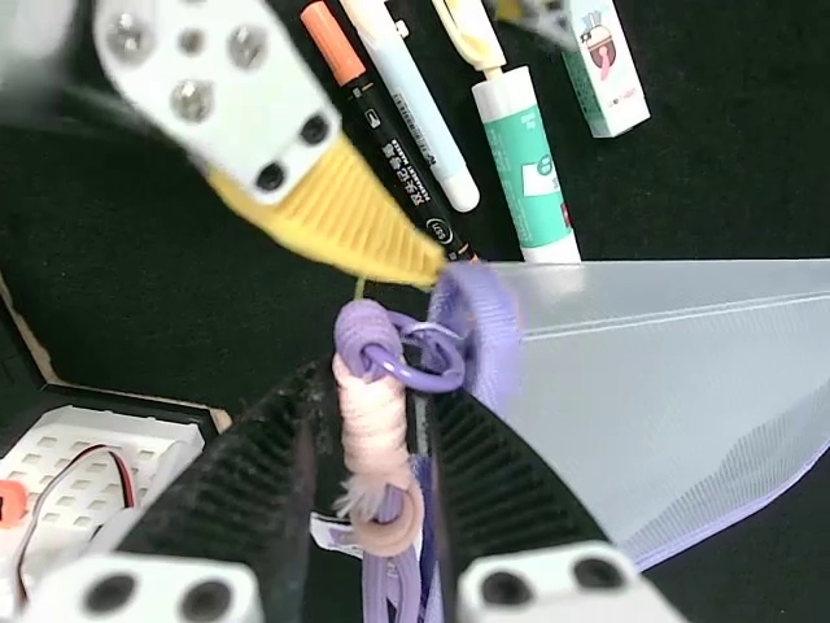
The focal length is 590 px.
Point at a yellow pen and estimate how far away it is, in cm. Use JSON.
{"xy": [467, 31], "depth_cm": 20.1}
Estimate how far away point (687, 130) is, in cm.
23.1
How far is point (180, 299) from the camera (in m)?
0.220
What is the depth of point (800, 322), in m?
0.257
